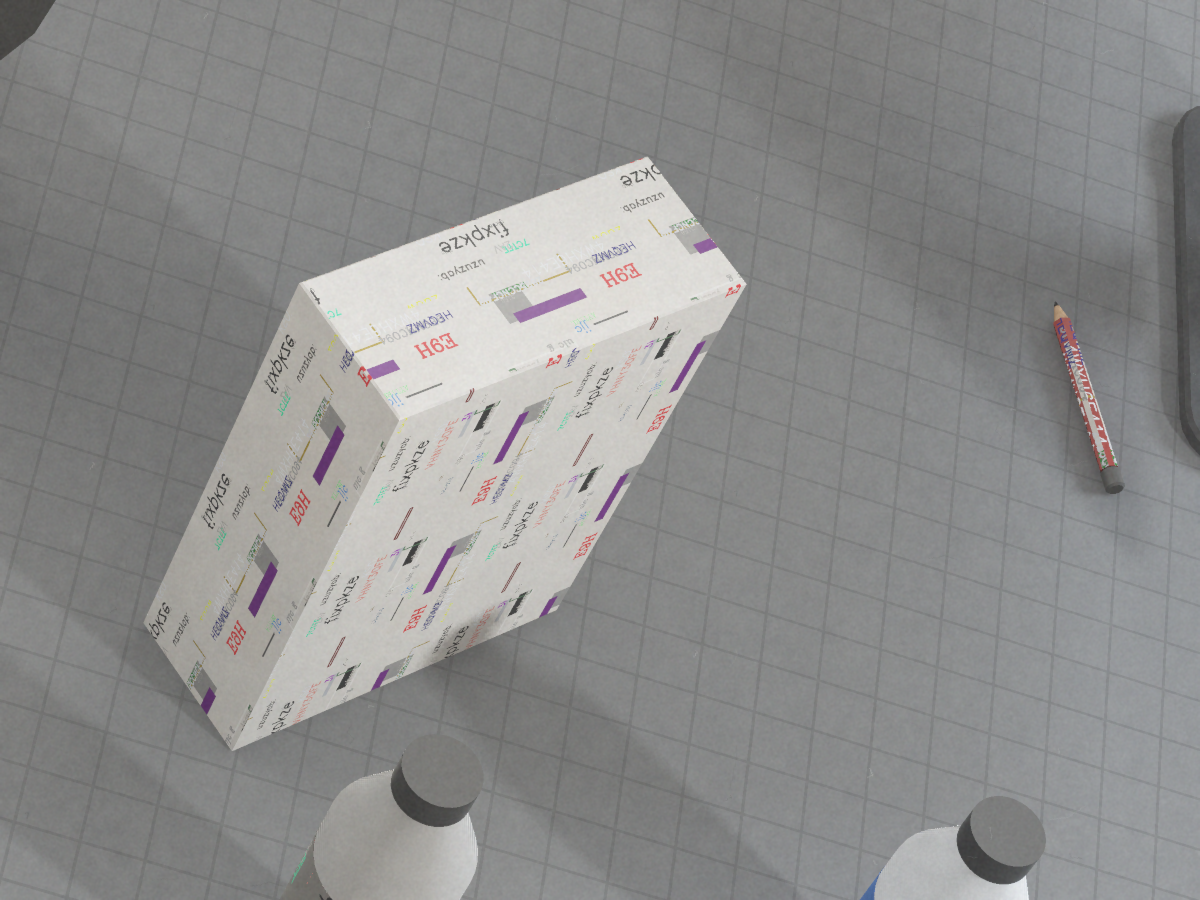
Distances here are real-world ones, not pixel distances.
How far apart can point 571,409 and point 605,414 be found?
2.8 centimetres

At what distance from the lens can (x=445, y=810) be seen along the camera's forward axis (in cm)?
153.6

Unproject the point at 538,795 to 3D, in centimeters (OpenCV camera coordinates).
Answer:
(-2.4, 13.6, 174.8)

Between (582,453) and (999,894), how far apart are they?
9.00 inches

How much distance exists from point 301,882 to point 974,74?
2.135 feet

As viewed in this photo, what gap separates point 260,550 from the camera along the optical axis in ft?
5.402

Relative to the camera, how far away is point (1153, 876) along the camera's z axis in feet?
5.997

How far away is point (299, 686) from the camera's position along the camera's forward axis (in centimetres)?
169.8

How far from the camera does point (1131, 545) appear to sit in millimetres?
1933

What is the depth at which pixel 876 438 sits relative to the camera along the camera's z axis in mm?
1920

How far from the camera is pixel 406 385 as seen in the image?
155.6 cm

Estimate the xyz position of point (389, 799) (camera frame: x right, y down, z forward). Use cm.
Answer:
(-7.4, 12.2, 155.2)

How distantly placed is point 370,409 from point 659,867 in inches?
11.01

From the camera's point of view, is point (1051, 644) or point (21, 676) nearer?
point (21, 676)

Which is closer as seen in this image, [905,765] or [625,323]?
[625,323]

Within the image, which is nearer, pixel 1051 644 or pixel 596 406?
pixel 596 406

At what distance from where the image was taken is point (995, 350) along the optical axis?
77.77 inches
